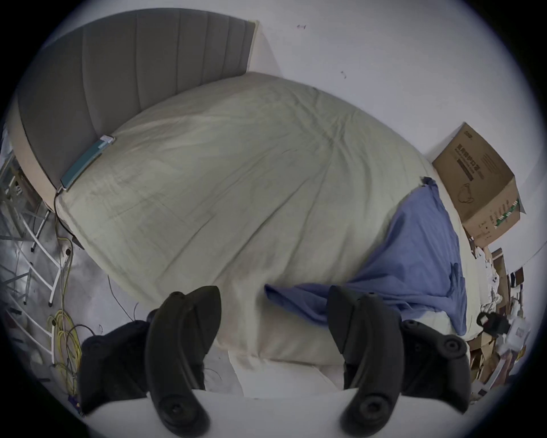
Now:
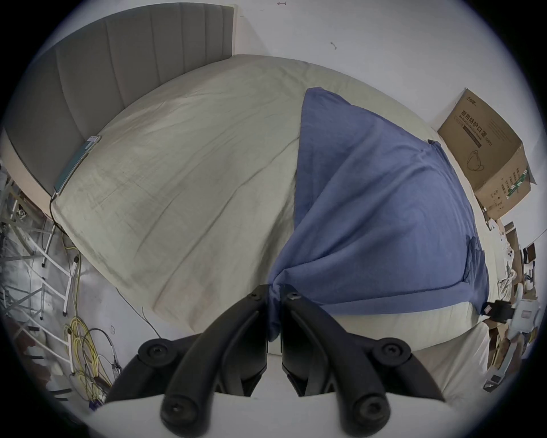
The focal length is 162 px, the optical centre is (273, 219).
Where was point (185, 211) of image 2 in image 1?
[214, 239]
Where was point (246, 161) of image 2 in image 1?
[267, 197]
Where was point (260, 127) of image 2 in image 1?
[278, 163]
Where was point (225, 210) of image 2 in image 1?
[250, 242]
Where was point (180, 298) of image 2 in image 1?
hidden
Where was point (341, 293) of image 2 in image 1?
hidden
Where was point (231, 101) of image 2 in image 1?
[250, 129]
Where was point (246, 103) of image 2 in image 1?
[265, 134]
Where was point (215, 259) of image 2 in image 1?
[242, 284]
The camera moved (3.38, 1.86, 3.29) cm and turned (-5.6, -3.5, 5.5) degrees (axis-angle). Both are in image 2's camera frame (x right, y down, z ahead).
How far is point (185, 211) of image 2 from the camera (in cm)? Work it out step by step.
In image 1: (214, 239)
Lens distortion: too large to triangulate
Depth ≈ 14.8 cm
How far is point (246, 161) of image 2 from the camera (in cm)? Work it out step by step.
In image 1: (267, 197)
Lens distortion: small
With the camera's turn undone = (267, 197) rotated by (5.6, 3.5, -5.5) degrees = (274, 181)
Disparity in x = 274 - 246 = 28 px
Pixels from centre = 274 - 273 = 1 px
Depth = (focal length · move right - pixels from centre · move ahead) / disparity = (162 · 3.38 - 1 · 3.29) / 28 = (547.56 - 3.29) / 28 = 544.27 / 28 = 19.4 cm
